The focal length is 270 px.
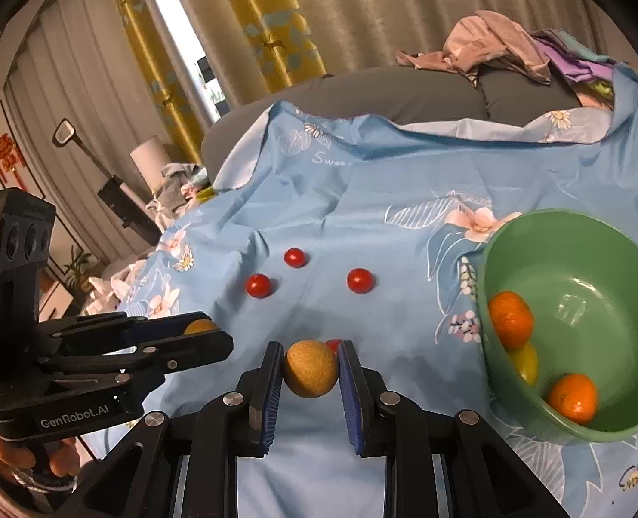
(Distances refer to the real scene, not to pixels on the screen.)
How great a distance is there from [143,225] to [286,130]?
109.3 cm

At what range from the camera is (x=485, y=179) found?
35.9cm

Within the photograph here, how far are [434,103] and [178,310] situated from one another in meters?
0.630

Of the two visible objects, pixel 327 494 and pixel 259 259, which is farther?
pixel 259 259

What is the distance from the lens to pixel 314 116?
0.496m

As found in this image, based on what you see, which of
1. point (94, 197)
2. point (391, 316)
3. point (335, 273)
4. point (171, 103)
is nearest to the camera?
point (391, 316)

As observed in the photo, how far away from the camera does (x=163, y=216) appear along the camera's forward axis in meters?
0.715

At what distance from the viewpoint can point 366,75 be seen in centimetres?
52.4

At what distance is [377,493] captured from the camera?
123 mm

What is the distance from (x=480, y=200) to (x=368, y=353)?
10.24 inches

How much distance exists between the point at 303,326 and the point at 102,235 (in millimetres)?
2237

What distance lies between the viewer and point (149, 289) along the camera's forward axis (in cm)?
42.6

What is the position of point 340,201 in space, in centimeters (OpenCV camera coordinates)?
(3.5, -9.2, 41.8)

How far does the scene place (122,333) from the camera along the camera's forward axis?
0.126 meters

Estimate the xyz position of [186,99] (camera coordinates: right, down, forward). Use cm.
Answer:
(-57.6, -72.9, 92.2)

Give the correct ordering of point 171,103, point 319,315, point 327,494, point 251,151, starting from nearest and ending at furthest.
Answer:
point 327,494 < point 319,315 < point 251,151 < point 171,103

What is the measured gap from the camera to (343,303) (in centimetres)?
27.8

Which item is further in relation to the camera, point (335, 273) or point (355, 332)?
point (335, 273)

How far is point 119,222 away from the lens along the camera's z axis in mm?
1515

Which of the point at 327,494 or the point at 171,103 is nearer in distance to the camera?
the point at 327,494

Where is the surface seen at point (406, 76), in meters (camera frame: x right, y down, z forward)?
(0.201, -0.423, 0.478)

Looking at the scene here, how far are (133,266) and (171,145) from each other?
72.5 centimetres

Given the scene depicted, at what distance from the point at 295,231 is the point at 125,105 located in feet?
4.472
